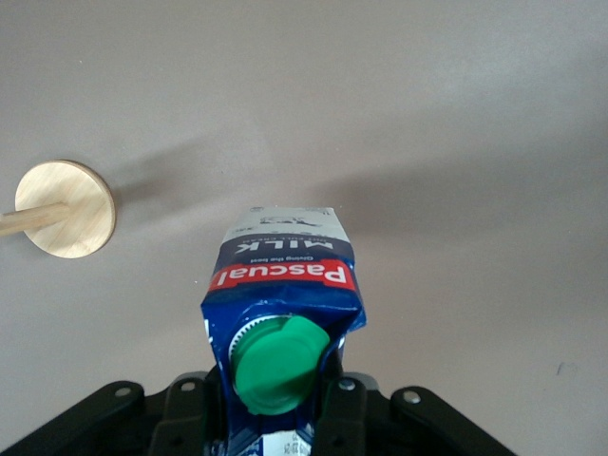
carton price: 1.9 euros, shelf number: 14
Report the depth value at the green cap at (277, 362).
11.6 cm.
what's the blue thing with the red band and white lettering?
a pascual milk carton
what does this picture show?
it shows a milk carton held in a black gripper over a plain grey surface, with a round wooden object with a rod on the left.
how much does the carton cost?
the carton costs 1.9 euros.
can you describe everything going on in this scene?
a black gripper is holding a blue, white and red pascual milk carton with a green cap, and the text on it appears upside down. off to the left there's a round, light wooden piece with a rod sticking out of it. the background is a plain greyish surface with a few soft shadows.
